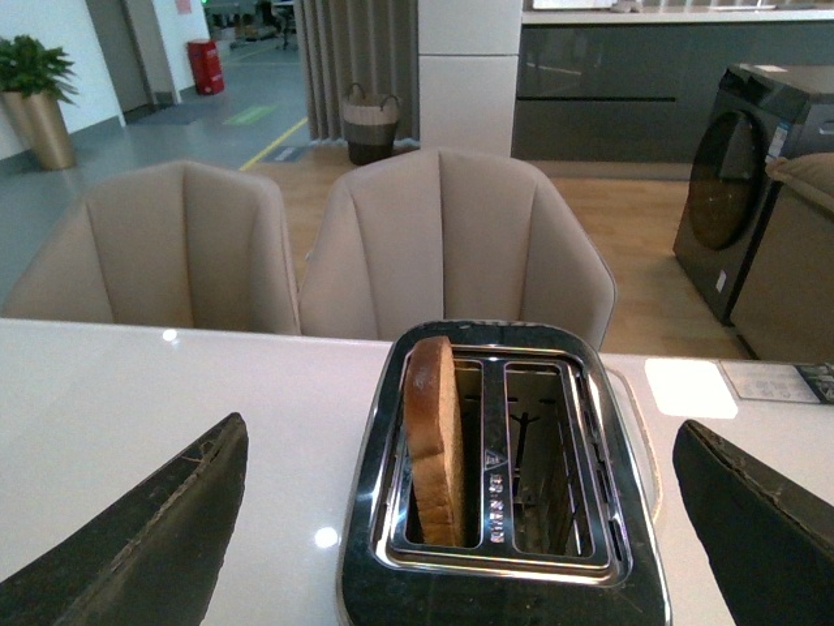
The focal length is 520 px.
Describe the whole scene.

A shiny toaster holding one slice of bread stands on a glossy white table, with dark gripper fingers reaching in from both sides. Two beige padded chairs are on the far side of the table. Behind them are a wooden floor, a dark front-loading machine with a round door, grey cabinets, a curtain, a basket and a potted plant.

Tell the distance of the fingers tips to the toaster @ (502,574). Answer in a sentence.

It's 160mm.

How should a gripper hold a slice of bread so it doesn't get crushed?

Gently, with a light grip

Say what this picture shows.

A toaster with a slice of bread in its left slot sits on a white table, between two dark gripper fingers.

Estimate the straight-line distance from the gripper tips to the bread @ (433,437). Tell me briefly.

Looks like 157mm.

